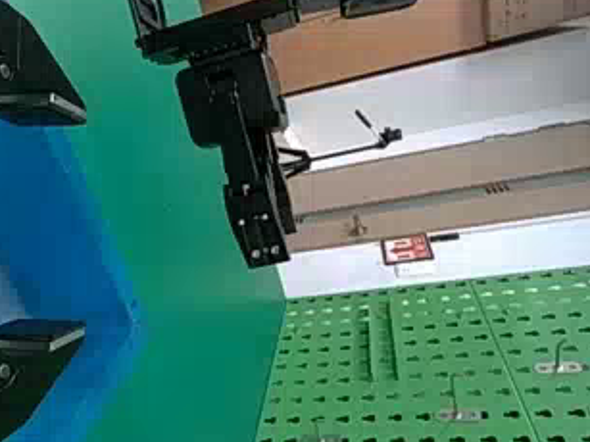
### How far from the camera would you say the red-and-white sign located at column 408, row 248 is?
It's 156.8 centimeters away.

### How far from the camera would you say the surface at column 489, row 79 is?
It's 270.1 centimeters away.

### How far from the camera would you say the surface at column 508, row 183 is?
It's 188.8 centimeters away.

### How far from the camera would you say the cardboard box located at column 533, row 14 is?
It's 254.3 centimeters away.

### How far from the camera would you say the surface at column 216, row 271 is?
It's 78.9 centimeters away.

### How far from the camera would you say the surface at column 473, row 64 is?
It's 267.3 centimeters away.

